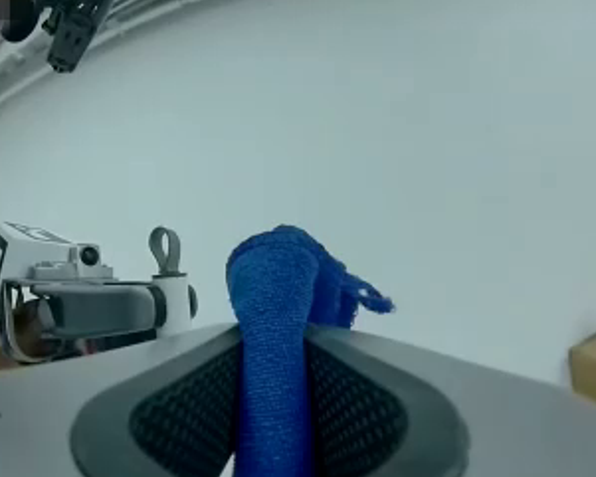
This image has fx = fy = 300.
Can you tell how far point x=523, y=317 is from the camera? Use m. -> That's 0.822 m.
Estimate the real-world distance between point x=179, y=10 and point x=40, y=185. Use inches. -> They're about 47.5 in apart.
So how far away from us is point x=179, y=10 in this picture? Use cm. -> Somewhere near 124.6 cm.
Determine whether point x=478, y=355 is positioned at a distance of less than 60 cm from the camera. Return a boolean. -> false
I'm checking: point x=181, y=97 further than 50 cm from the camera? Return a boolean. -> true
